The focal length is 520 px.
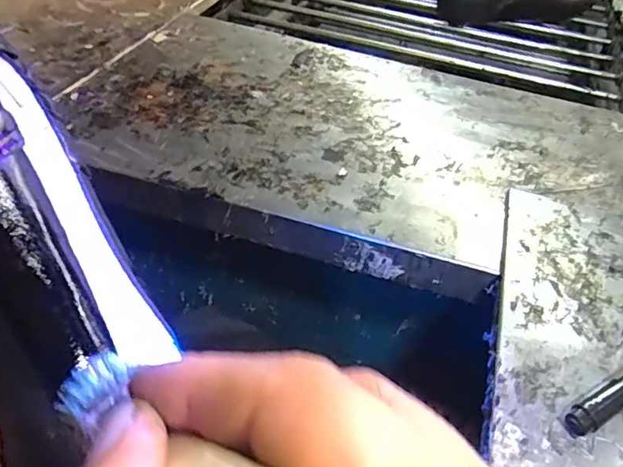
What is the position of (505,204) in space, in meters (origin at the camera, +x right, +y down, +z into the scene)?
(0.165, -0.025, 0.429)

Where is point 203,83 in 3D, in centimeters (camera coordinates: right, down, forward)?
(-11.0, -15.5, 54.2)

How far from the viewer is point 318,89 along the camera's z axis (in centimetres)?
55.0

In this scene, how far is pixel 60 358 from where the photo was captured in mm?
171

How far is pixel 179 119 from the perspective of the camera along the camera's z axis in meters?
0.495

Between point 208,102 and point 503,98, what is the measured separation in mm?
317

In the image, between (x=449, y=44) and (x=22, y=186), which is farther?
(x=449, y=44)

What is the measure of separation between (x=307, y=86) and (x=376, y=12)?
40.3cm

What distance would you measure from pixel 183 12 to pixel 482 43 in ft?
1.450

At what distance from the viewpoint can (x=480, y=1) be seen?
83.9 centimetres

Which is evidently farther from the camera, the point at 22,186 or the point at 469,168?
the point at 469,168

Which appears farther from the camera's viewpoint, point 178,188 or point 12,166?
point 178,188

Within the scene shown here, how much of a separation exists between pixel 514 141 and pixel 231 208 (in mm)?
284

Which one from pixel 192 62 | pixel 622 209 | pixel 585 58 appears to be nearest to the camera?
pixel 622 209

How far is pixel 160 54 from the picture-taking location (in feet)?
1.931

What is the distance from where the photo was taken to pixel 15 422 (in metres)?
0.173

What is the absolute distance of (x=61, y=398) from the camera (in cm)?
16.6

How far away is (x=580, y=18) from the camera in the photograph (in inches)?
34.81

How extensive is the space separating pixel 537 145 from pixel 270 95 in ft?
0.899

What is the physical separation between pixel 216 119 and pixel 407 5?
0.517 meters

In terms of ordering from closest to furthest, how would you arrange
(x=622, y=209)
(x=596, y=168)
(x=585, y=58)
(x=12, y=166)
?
(x=12, y=166) → (x=622, y=209) → (x=596, y=168) → (x=585, y=58)

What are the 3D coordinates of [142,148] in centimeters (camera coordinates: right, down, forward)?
(-14.5, -7.4, 46.1)

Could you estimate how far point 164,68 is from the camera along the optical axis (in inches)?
22.12
